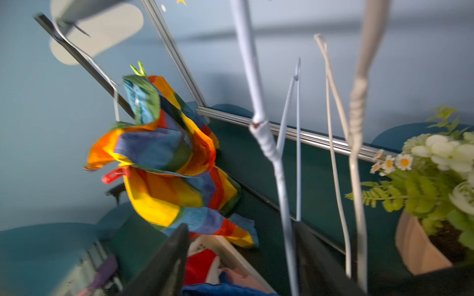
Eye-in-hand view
the red clothespin lateral offset from jaws = left by 180 mm
